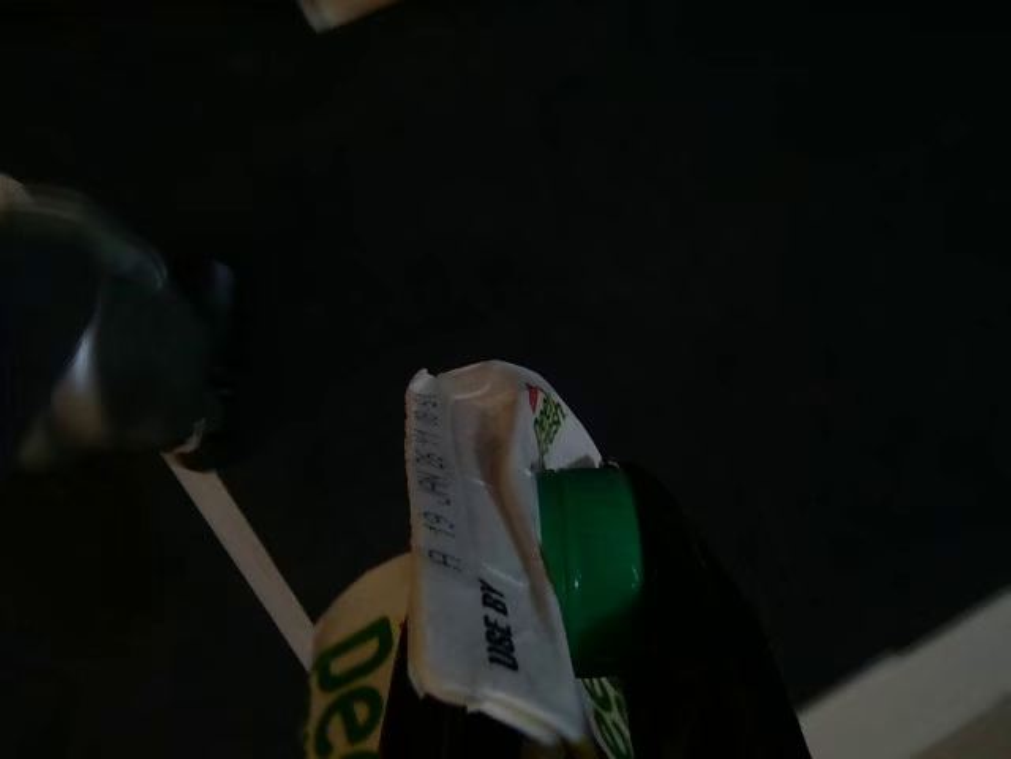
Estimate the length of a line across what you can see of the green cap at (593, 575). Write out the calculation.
Real size ≈ 2.4 cm
Edges: (582, 469), (605, 673)
Size in the image = √((605 - 582)² + (673 - 469)²) = 205 px
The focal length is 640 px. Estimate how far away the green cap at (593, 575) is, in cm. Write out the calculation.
Distance from the camera = focal length · real size / size in the image = 640 · 2.4 / 205 = 7.5 cm
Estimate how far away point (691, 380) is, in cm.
48.6
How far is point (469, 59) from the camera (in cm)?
47.6
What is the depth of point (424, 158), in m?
0.47
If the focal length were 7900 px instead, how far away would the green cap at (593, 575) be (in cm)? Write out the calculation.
Distance from the camera = focal length · real size / size in the image = 7900 · 2.4 / 205 = 92.5 cm
